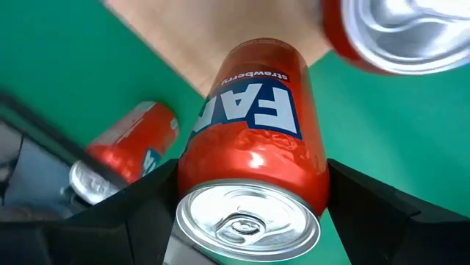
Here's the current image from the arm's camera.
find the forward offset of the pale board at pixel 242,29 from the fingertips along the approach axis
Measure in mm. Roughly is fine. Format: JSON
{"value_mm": 125}

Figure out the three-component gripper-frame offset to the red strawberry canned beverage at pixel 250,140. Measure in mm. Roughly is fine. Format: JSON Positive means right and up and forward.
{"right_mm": -5, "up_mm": 23, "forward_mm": -17}

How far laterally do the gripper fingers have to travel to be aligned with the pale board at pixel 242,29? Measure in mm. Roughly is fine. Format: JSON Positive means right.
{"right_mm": -3}

